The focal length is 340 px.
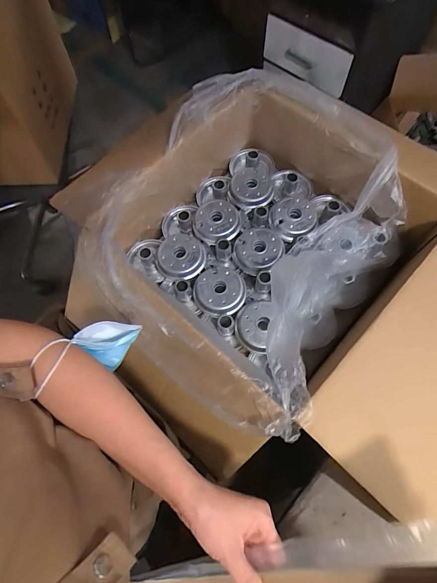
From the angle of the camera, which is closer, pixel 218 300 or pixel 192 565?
pixel 192 565

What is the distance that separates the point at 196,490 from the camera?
1.064 ft

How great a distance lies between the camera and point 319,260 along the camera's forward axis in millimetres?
504

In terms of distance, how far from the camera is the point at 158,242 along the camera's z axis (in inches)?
25.69

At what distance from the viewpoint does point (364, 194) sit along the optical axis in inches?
22.28

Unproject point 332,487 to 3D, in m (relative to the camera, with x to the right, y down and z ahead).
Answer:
(0.142, 0.243, 0.419)

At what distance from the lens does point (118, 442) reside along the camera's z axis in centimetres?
33.5

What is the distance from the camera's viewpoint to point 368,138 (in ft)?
1.739

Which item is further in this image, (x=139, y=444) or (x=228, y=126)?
(x=228, y=126)

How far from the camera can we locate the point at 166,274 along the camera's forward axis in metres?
0.605

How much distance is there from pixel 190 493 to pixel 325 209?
0.533 meters

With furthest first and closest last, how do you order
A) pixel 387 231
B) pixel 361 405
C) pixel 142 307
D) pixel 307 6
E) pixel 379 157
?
pixel 307 6
pixel 387 231
pixel 379 157
pixel 142 307
pixel 361 405

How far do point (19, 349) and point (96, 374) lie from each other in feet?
0.259

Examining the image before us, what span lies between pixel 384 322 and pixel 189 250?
0.330 meters

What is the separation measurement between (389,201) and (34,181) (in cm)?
88.6

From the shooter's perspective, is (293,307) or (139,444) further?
(293,307)

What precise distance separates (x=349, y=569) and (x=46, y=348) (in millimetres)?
349

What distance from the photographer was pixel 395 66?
115.1cm

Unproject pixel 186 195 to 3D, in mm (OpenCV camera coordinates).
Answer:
(-62, -188, 663)

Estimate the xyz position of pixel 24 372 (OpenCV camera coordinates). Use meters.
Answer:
(-0.186, 0.078, 0.323)

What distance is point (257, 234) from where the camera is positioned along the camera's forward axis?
0.608 m

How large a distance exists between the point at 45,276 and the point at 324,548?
141.9 centimetres

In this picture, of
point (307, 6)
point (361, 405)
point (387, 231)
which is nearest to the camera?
point (361, 405)
